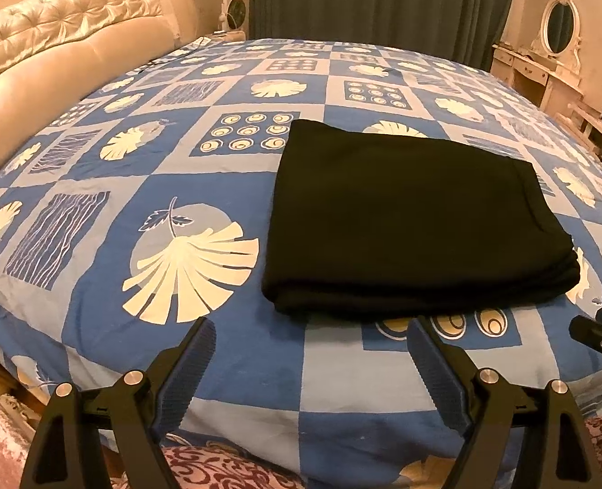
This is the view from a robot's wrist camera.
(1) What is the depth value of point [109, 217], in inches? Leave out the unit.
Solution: 10.6
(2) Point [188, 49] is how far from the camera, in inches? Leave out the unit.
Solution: 42.9
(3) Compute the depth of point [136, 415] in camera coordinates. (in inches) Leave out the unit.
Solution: 2.1
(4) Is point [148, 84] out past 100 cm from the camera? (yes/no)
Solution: No
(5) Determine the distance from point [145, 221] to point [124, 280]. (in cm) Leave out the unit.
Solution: 7.8
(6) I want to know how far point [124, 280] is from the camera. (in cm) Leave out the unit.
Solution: 21.1
